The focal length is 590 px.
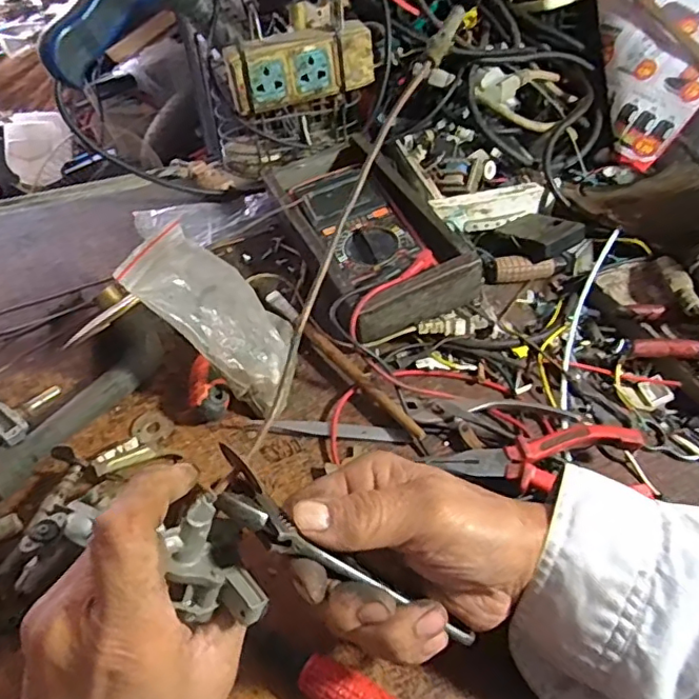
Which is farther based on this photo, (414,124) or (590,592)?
(414,124)

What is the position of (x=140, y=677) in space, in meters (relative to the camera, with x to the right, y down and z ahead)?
(-0.074, 0.116, 0.208)

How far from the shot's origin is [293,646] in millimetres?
311

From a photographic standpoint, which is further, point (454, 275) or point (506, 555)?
point (454, 275)

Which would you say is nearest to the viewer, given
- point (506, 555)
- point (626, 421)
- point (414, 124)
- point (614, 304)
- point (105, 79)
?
point (506, 555)

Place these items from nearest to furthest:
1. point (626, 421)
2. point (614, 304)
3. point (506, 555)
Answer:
point (506, 555)
point (626, 421)
point (614, 304)

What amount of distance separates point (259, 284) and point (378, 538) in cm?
29.3

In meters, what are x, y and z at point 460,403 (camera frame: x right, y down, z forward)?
(0.081, 0.039, 0.428)

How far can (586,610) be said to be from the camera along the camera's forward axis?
26.9 centimetres

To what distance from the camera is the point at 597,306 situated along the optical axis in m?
0.49

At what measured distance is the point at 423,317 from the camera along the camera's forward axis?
0.46 meters

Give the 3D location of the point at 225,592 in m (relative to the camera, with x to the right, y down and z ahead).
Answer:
(-0.053, 0.104, 0.253)

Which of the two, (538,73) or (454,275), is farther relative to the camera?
(538,73)

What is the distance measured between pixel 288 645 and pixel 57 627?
136mm

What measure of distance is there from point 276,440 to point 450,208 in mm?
274

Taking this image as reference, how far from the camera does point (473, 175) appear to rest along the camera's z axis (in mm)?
557

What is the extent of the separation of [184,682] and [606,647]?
0.611 feet

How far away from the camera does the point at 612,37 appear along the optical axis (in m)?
0.60

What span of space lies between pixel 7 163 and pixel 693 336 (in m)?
1.96

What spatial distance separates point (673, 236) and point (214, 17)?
462 millimetres

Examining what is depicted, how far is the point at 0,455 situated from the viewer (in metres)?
0.37

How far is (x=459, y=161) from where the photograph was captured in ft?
1.85

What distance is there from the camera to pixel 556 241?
1.647ft
